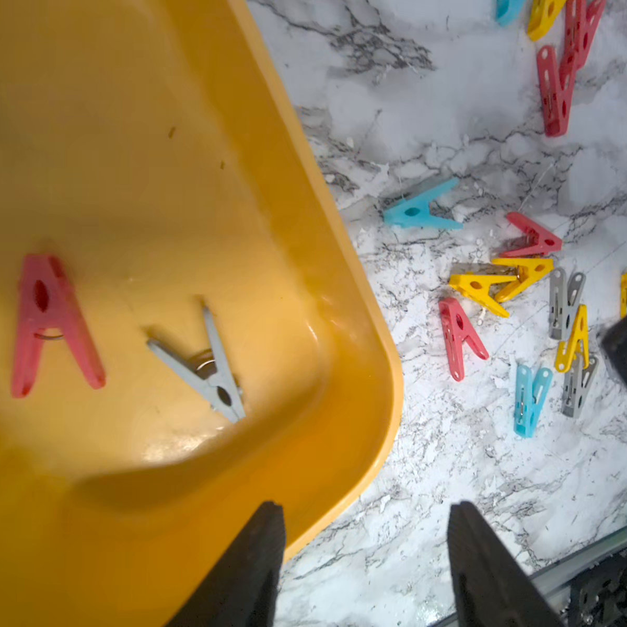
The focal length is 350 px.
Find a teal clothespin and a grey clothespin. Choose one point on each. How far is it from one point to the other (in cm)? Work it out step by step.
Teal clothespin: pixel (532, 393), depth ≈ 28.6 cm
Grey clothespin: pixel (564, 294), depth ≈ 28.1 cm
Offset in the image plane ≈ 7.8 cm
Depth offset = 28.6 − 28.1 = 0.5 cm
Distance = √(offset in the image plane² + depth offset²) = √(7.8² + 0.5²) = 7.8 cm
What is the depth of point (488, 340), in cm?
26.1
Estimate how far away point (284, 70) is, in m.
0.175
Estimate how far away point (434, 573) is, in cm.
27.0
